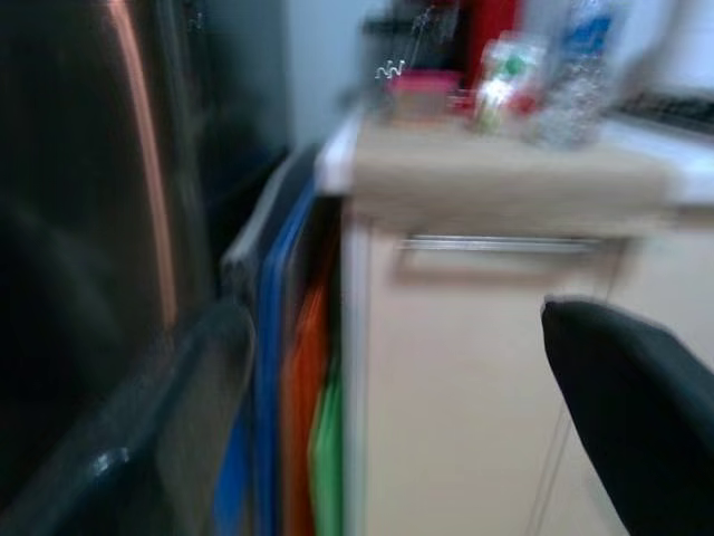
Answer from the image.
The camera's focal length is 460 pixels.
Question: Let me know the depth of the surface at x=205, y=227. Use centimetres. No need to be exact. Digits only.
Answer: 48

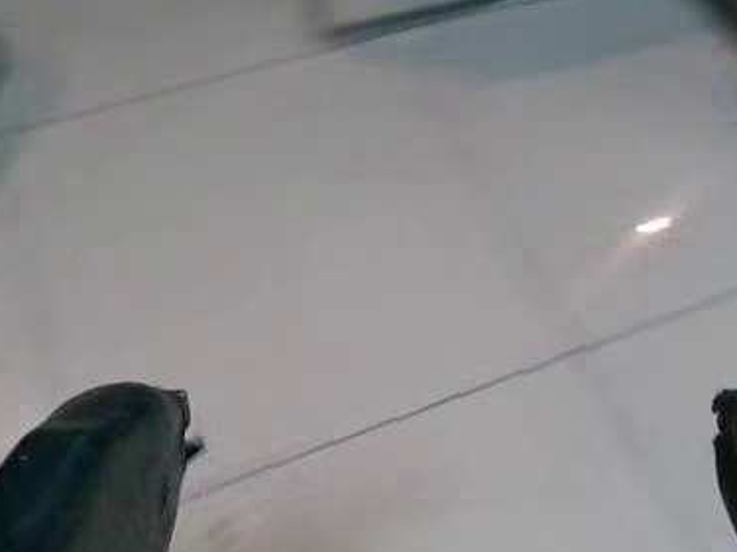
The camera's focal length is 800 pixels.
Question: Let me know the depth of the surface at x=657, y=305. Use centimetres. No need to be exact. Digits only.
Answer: 84

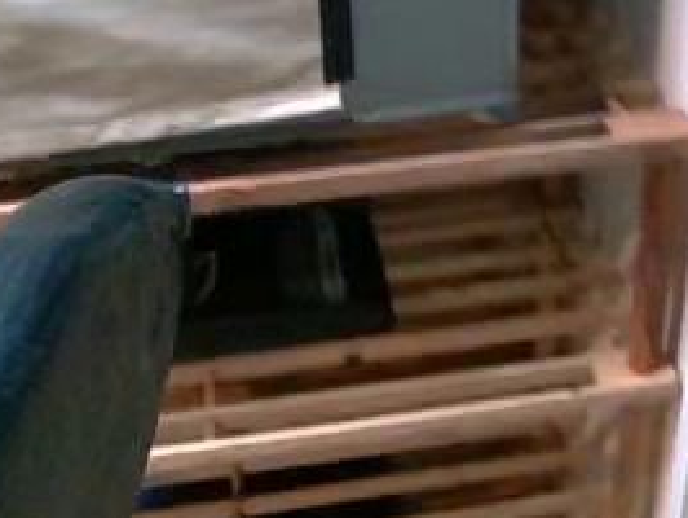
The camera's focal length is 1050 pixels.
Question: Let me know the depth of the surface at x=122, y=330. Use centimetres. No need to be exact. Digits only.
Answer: 9

